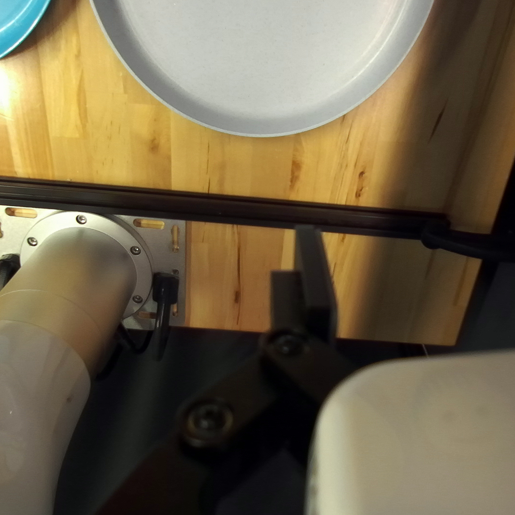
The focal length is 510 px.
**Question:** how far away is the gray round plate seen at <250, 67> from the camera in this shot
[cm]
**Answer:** 40

